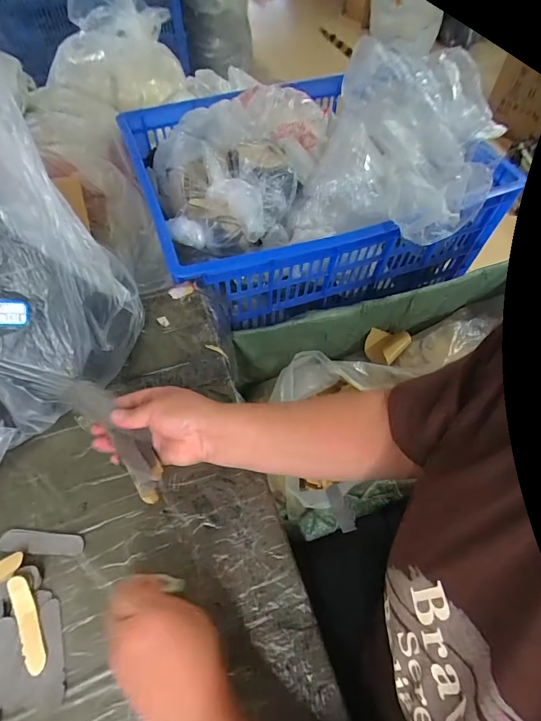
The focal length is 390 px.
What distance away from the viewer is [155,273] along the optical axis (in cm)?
66.0

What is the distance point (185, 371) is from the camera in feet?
1.634

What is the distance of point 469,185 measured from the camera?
63.5 centimetres

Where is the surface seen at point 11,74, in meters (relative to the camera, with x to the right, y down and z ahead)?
(-0.576, -0.636, 0.866)

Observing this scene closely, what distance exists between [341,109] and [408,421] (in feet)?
1.921

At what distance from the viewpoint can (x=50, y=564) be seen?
1.278 feet

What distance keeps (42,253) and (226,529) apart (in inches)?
13.14

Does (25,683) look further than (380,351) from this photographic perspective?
No

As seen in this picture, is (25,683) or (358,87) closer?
(25,683)

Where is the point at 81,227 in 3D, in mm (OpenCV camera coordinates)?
(-185, -130, 382)

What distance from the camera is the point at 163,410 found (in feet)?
1.206

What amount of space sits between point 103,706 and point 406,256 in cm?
77.4

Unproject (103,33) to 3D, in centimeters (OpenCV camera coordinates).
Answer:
(-47.3, -92.9, 110.6)

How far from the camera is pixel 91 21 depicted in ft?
3.570

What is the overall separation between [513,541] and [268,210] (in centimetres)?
56.3

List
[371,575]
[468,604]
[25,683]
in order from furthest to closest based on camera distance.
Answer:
[371,575] > [25,683] > [468,604]

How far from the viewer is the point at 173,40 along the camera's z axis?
5.506 feet

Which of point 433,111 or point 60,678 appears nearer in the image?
point 60,678

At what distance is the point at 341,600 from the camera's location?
0.431 meters

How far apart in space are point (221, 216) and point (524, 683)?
0.633m

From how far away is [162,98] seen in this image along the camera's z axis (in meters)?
1.222

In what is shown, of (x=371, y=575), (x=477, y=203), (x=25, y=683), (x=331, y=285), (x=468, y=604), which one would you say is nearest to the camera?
(x=468, y=604)

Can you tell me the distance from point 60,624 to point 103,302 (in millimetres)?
310
